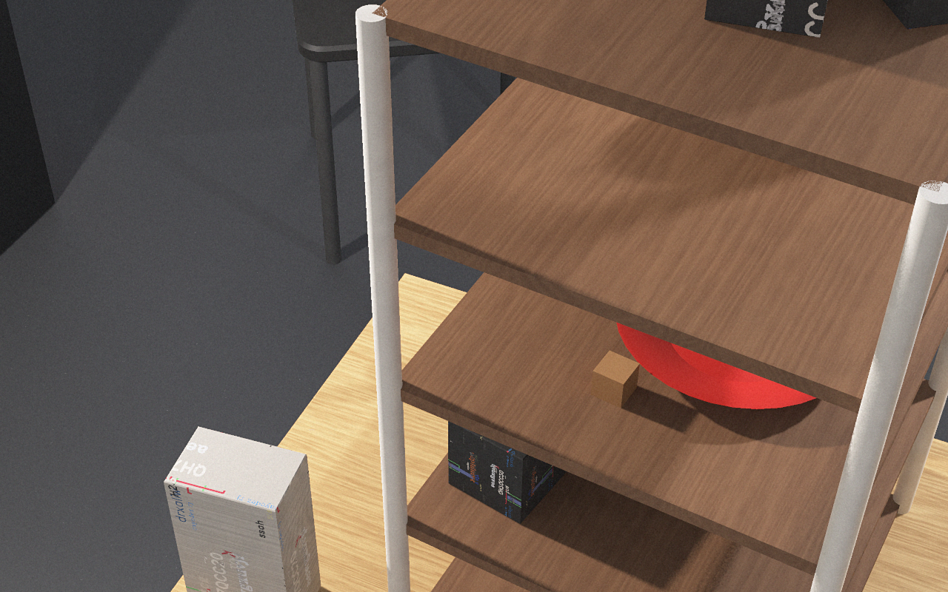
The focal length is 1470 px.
larger camera distance the spot at [546, 49] or the box located at [243, 516]: The box located at [243, 516]
the cube located at [615, 379] depth: 97.2 centimetres
spatial distance the cube located at [615, 379] to the box located at [243, 516]: 31.9 centimetres
closest between the spot at [300, 19] and the spot at [946, 166]: The spot at [946, 166]
the spot at [217, 496] distance to camera: 109.9 centimetres
the spot at [252, 567] range from camera: 114.7 centimetres
